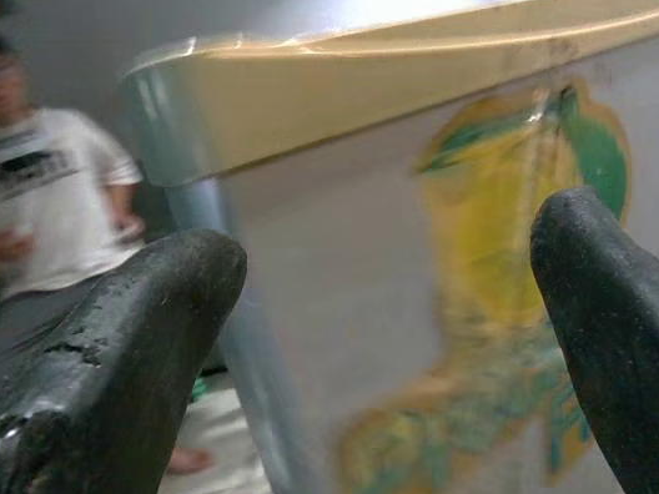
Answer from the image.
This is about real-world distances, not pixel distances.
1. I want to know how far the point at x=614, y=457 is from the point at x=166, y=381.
6.4 centimetres
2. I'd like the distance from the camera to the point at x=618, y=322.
7.0 centimetres
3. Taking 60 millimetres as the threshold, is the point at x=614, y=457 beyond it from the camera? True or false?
True
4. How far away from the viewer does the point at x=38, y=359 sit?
6.3 centimetres
